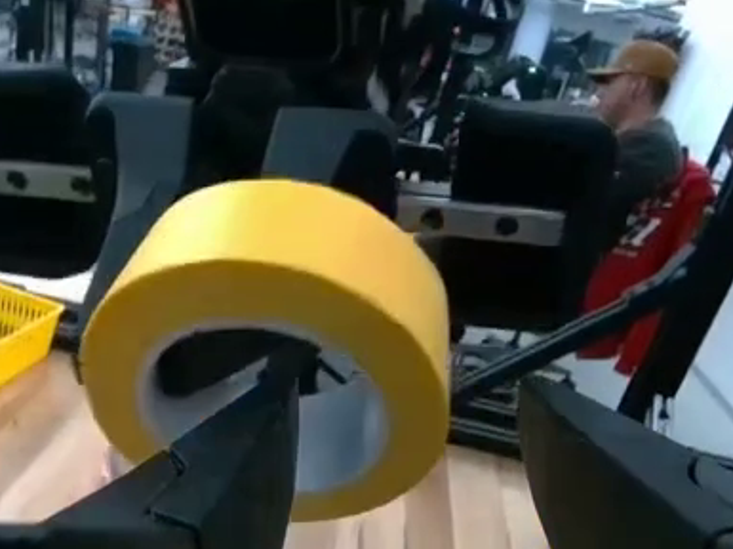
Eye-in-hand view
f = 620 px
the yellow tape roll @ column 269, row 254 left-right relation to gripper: left
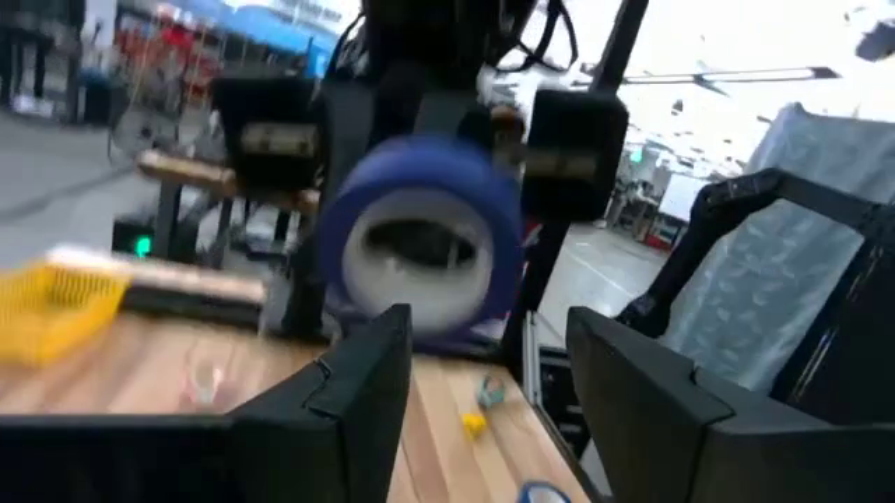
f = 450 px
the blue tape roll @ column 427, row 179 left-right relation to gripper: left
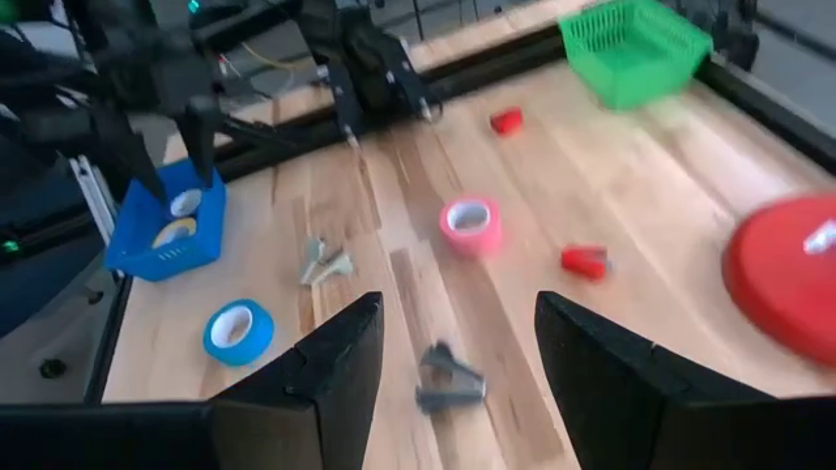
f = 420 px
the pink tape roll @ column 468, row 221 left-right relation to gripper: right
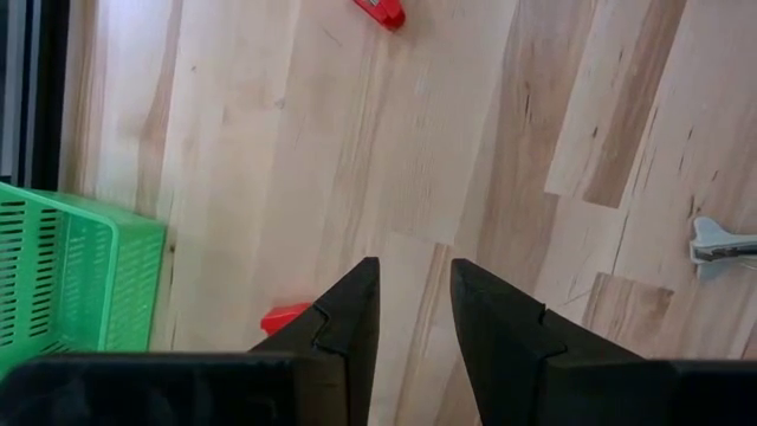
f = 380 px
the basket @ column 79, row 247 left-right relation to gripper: left
